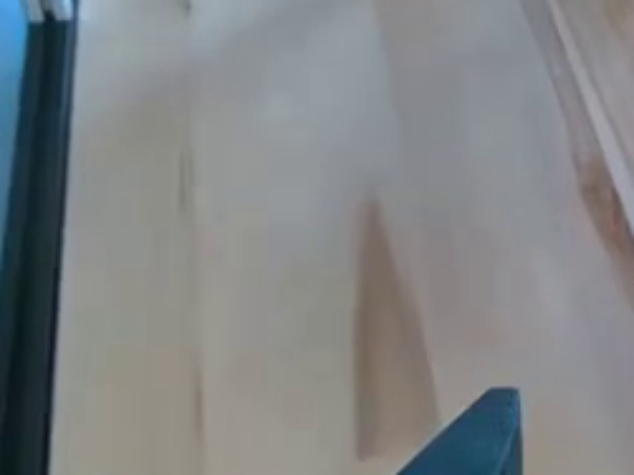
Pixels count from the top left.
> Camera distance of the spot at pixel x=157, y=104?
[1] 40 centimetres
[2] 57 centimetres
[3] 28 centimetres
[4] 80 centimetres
1
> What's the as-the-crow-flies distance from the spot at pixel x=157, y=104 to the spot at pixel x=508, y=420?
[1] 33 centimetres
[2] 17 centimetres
1
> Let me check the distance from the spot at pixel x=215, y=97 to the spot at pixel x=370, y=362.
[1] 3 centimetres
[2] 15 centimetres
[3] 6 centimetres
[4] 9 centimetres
2
